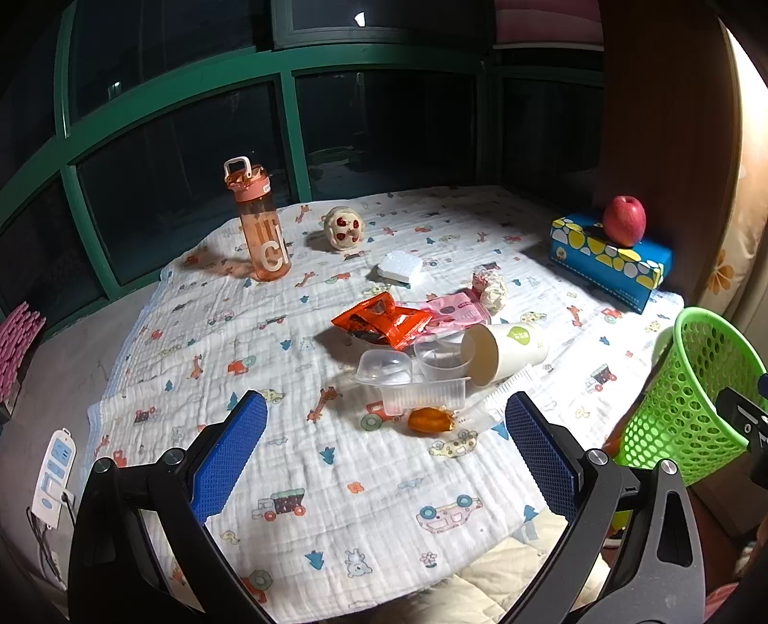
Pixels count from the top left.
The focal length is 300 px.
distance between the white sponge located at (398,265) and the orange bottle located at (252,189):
27.6 cm.
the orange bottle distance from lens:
41.9 cm.
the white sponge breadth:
6.5 cm.
